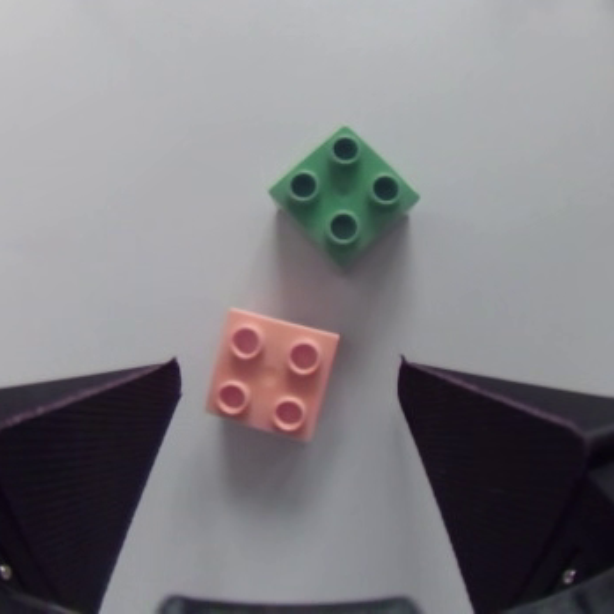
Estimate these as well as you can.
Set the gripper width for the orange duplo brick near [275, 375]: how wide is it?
about 1.2 in
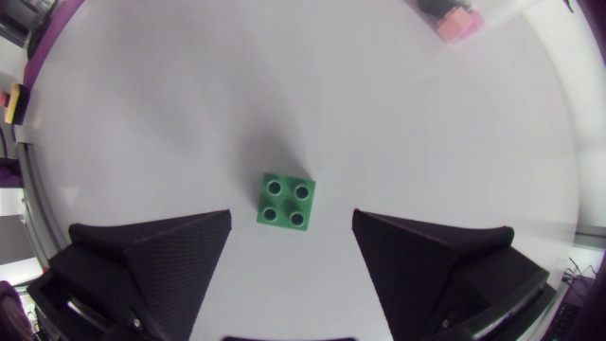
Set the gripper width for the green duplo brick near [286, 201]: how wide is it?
about 1.2 in
